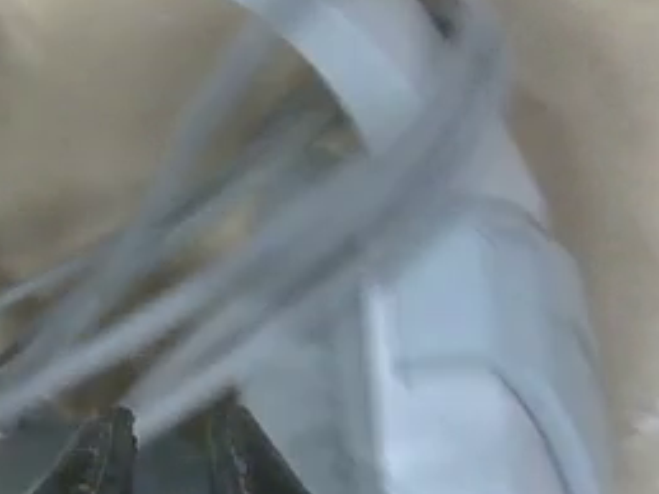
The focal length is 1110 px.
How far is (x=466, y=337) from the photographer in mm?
174

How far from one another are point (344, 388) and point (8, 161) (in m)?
0.149

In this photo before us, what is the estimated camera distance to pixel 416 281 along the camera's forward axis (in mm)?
174

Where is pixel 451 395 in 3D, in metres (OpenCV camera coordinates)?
(0.018, 0.023, 0.173)

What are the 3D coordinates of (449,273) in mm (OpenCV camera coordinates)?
(18, 4, 175)

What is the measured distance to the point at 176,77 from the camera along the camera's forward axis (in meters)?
0.270

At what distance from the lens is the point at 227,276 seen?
0.181 m

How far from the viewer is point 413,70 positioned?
0.176 m

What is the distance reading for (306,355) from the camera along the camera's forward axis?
0.589ft

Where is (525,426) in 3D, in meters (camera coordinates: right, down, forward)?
(0.030, 0.028, 0.178)

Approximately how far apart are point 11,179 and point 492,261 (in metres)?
0.158

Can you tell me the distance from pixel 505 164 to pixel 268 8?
46mm

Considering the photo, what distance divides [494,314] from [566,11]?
0.095m

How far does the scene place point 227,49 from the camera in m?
0.263

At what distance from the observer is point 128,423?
0.429ft

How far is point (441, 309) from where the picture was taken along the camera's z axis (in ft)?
0.571

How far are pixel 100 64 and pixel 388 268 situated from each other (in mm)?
129
